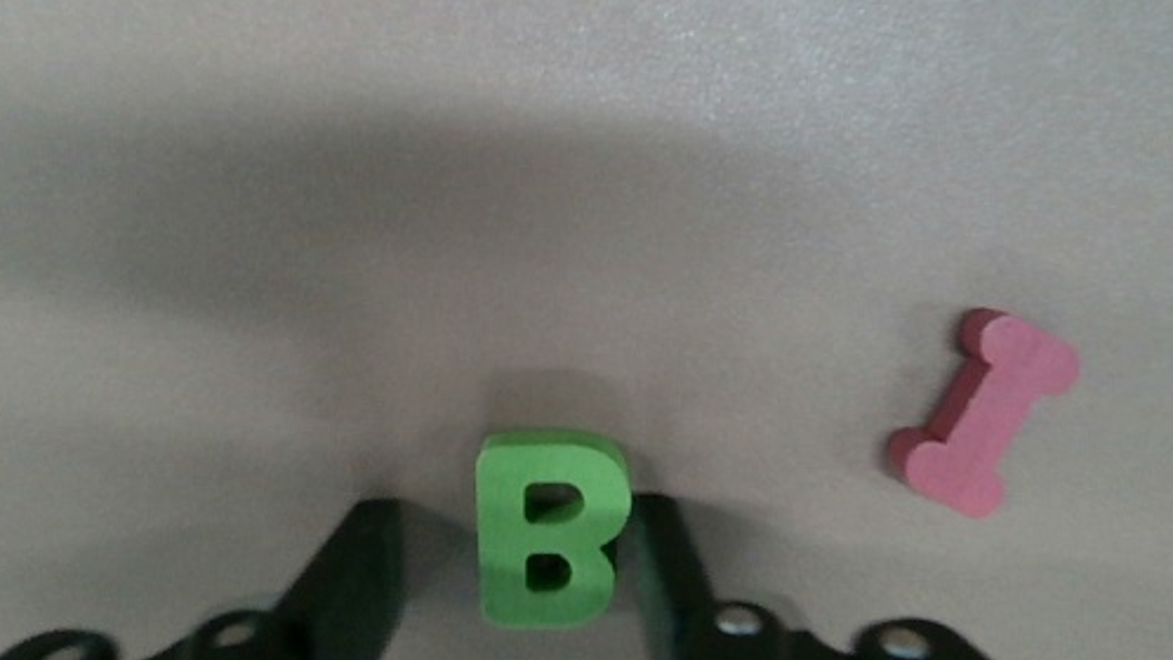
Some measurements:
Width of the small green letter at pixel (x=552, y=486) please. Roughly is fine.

0.02 m

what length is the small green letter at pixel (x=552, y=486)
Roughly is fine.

0.03 m

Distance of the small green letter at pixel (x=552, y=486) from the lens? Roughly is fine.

0.15 m

